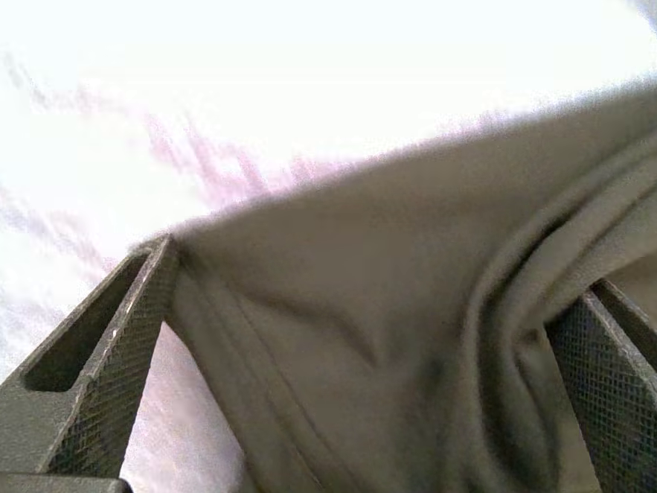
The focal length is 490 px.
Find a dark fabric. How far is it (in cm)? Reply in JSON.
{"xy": [370, 295], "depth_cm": 12.6}
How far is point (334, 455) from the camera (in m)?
0.126
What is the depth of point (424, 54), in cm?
13.3
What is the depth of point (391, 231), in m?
0.126
